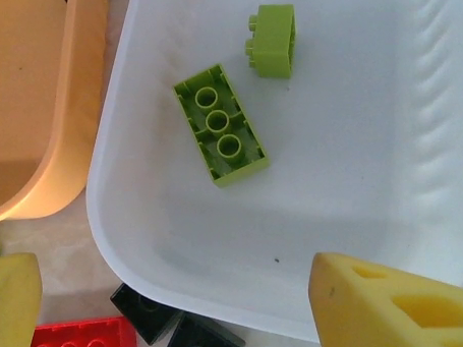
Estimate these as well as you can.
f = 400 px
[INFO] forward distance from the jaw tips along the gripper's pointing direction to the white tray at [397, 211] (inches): 3.6
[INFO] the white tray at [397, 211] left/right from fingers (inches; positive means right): 4.5
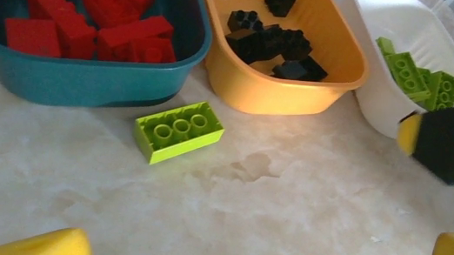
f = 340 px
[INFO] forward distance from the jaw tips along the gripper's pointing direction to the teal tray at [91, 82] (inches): 6.0
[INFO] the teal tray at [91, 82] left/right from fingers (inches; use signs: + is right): -4.6
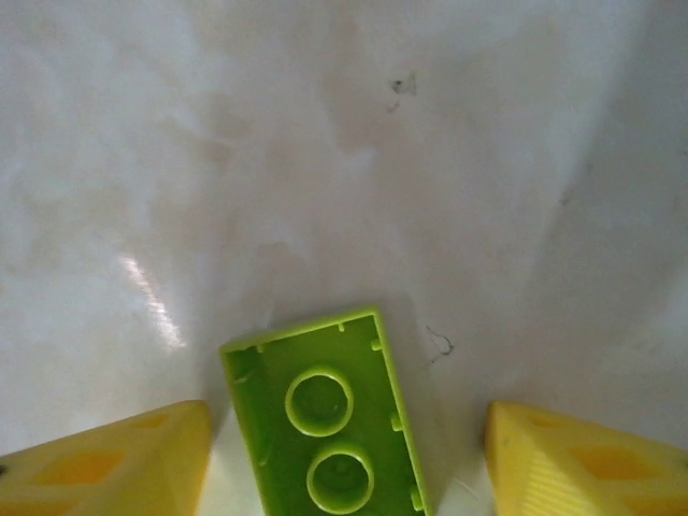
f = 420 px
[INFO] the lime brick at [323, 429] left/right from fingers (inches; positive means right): -0.2
